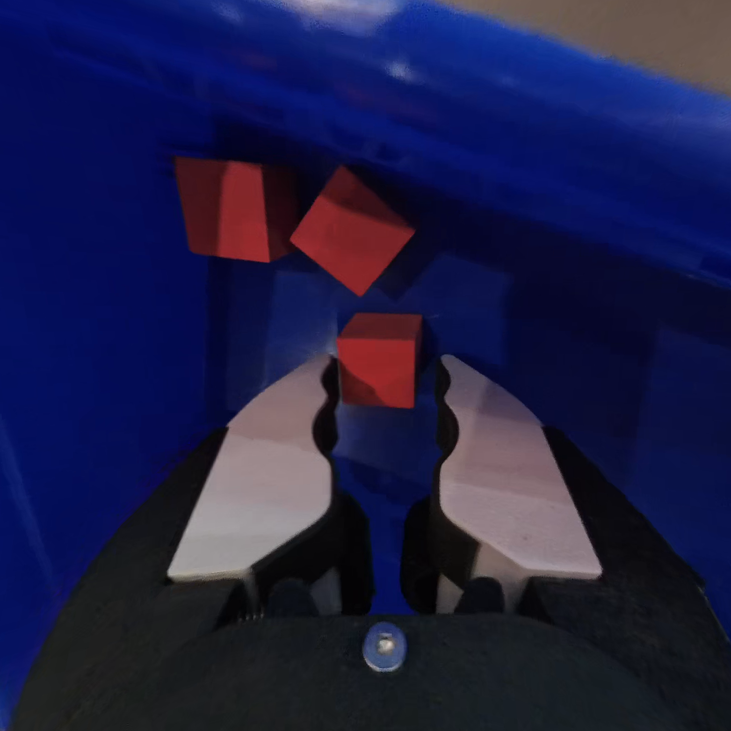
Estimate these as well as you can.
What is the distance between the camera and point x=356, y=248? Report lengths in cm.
~10.7 cm.
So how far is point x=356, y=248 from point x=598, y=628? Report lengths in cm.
~9.7 cm.
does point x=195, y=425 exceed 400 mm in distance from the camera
No.
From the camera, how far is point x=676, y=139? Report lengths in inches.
~1.3 in.
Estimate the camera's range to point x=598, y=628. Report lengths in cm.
~5.0 cm.
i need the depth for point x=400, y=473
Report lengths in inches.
~6.9 in.
